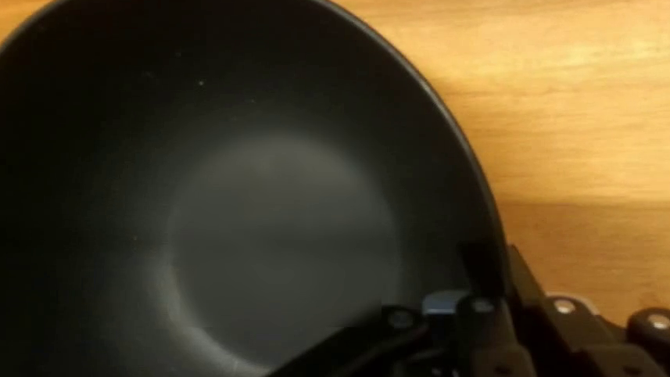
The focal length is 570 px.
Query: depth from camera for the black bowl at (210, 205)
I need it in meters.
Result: 0.232 m
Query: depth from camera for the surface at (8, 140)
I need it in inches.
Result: 7.5 in
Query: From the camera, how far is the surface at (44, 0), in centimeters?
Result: 41.8 cm
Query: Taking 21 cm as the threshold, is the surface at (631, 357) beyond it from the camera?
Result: no
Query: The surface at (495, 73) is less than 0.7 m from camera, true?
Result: yes
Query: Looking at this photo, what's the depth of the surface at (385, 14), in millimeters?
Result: 316 mm
